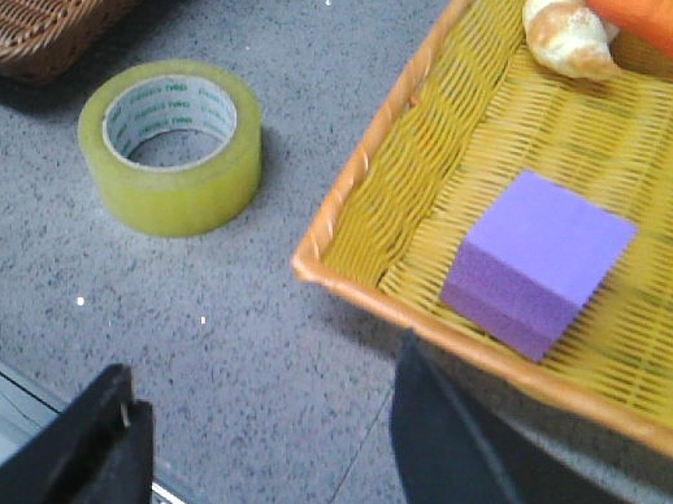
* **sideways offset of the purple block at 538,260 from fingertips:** 12.6 cm right
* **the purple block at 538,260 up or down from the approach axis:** down
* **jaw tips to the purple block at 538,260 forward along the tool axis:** 17.6 cm
